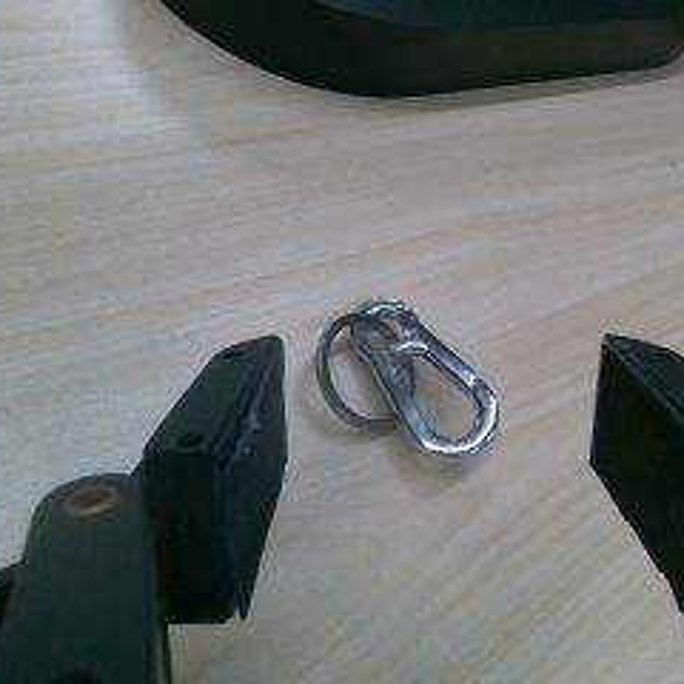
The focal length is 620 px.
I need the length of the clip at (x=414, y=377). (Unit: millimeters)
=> Roughly 47 mm
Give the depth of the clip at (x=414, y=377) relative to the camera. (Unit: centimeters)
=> Roughly 16.6 cm
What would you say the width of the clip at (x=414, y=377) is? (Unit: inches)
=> Roughly 1.2 in
